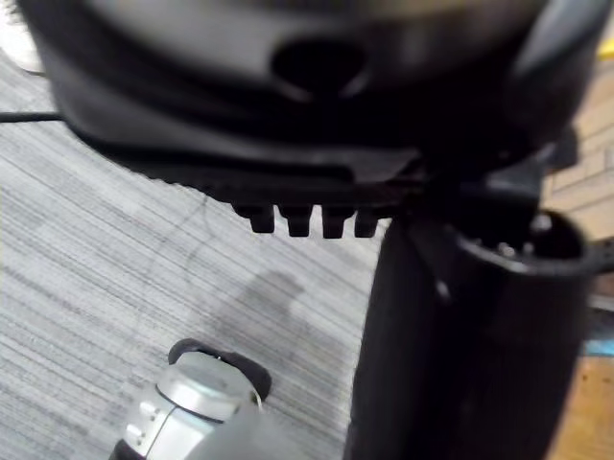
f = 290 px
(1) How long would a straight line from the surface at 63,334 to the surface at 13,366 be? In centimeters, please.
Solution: About 8.7cm
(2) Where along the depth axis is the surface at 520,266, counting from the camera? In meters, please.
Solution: About 0.044m
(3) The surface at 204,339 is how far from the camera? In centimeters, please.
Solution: About 54.0cm
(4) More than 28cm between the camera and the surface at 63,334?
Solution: Yes
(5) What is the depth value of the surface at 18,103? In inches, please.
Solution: About 21.3in
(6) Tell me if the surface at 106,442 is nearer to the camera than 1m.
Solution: Yes
